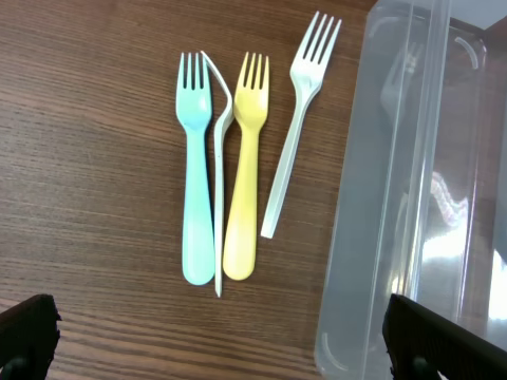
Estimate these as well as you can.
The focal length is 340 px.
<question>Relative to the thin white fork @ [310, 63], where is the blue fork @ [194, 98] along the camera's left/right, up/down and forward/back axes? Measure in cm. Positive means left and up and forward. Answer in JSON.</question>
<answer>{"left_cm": 8.6, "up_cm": -3.2, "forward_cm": -2.0}</answer>
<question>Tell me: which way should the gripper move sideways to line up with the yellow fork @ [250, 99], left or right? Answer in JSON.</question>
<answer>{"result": "right"}</answer>
